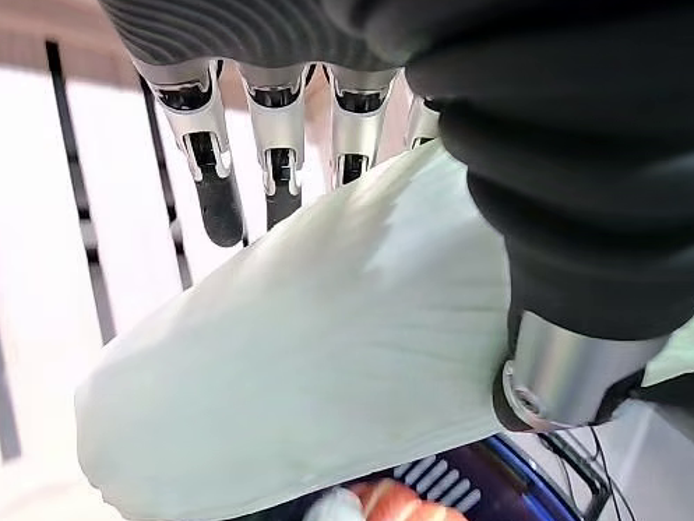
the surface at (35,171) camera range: 356 mm
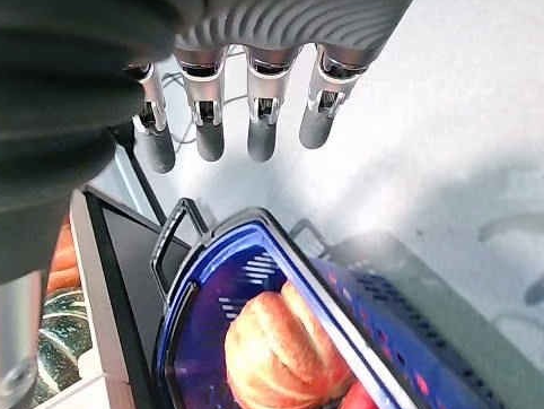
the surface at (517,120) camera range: 627 mm
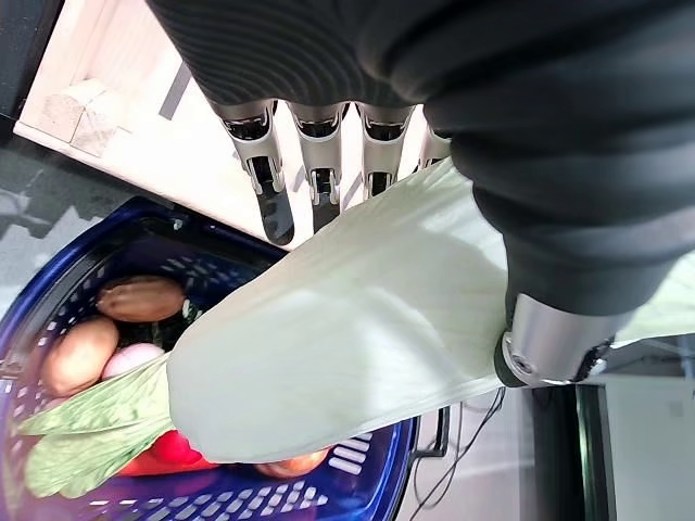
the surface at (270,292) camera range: 129 mm
